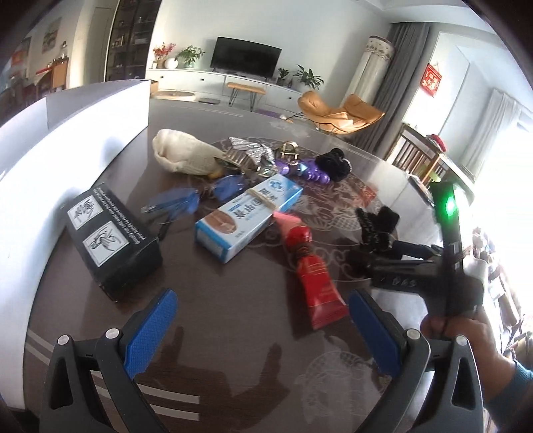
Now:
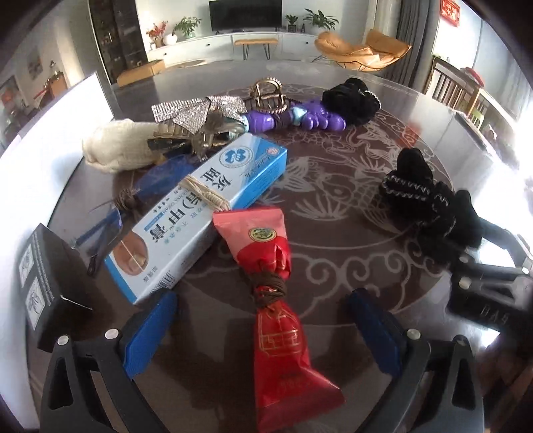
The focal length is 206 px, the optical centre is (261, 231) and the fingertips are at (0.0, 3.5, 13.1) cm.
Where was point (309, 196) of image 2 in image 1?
[310, 217]
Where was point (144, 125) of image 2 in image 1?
[208, 145]
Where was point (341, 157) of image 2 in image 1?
[325, 199]
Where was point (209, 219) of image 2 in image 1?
[270, 213]
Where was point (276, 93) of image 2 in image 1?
[293, 152]
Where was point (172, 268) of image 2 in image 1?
[250, 235]
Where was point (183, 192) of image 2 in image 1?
[250, 196]
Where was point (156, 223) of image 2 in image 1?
[237, 209]
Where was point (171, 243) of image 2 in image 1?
[250, 220]
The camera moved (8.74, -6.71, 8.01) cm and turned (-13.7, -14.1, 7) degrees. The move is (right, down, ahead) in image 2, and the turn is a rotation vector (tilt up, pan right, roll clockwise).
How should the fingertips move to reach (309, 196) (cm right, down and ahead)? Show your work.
In image 1: (310, 217)
Lens distortion: small
With the camera's turn undone = (310, 217) rotated by (13.7, 14.1, -7) degrees = (367, 151)
Parallax in x = 367 - 309 = 58 px
Pixels from centre = 367 - 261 = 106 px
Depth = (focal length * move right - pixels from centre * move ahead) / parallax = (206 * 8.74 - 106 * 8.01) / 58 = (1800.44 - 849.06) / 58 = 951.38 / 58 = 16.4 cm
Right of the camera = (x - centre x) * depth / focal length = (309 - 261) * 16.4 / 206 = 3.8 cm
Down from the camera = (y - centre y) * depth / focal length = (196 - 231) * 16.4 / 206 = -2.8 cm
Offset = (right, down, depth) - fingertips = (3.8, -2.8, 16.4) - (0.0, 3.5, 13.1) = (3.8, -6.3, 3.3) cm
Between the fingers? no
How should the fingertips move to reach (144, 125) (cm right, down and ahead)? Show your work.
In image 1: (208, 145)
Lens distortion: too large to triangulate
Estimated depth ~ 15.4 cm
Right of the camera ~ -11.2 cm
Down from the camera ~ -10.1 cm
Offset = (right, down, depth) - fingertips = (-11.2, -10.1, 15.4) - (0.0, 3.5, 13.1) = (-11.2, -13.6, 2.3) cm
Between the fingers? no
